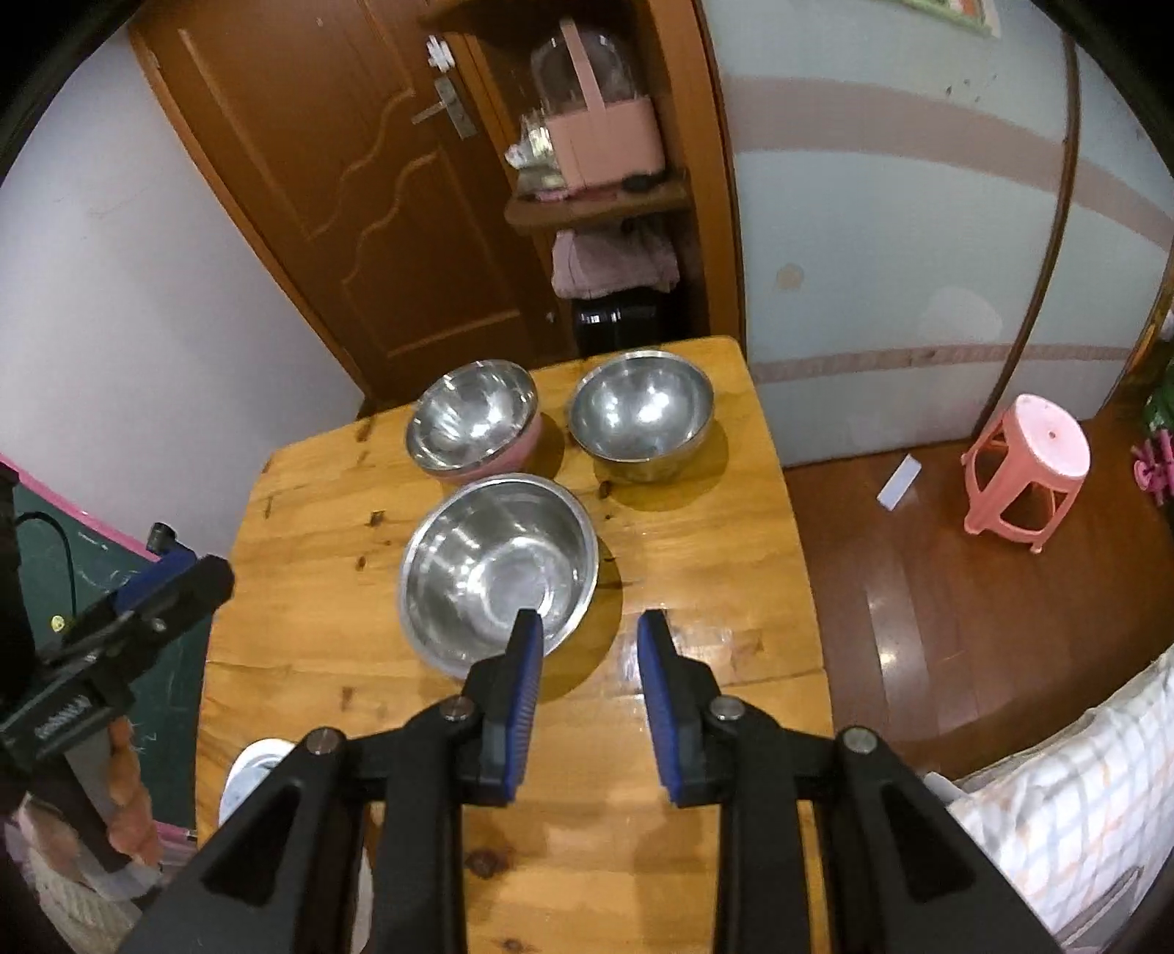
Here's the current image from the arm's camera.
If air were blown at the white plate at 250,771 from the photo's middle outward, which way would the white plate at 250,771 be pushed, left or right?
left
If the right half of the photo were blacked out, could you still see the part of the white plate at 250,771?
yes
